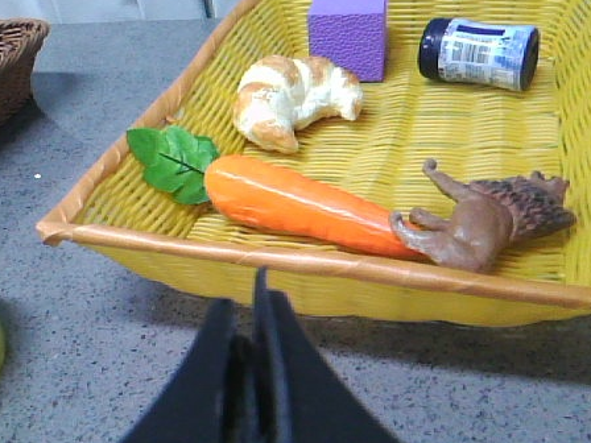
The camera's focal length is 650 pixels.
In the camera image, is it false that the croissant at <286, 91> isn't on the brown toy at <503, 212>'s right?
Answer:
no
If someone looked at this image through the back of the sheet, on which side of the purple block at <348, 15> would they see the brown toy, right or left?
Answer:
left
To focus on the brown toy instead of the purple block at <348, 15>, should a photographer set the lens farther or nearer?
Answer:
nearer
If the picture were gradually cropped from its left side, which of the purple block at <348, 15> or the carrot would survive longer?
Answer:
the purple block
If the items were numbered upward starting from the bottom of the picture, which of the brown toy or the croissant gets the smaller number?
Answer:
the brown toy
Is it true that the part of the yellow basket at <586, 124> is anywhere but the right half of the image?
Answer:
no
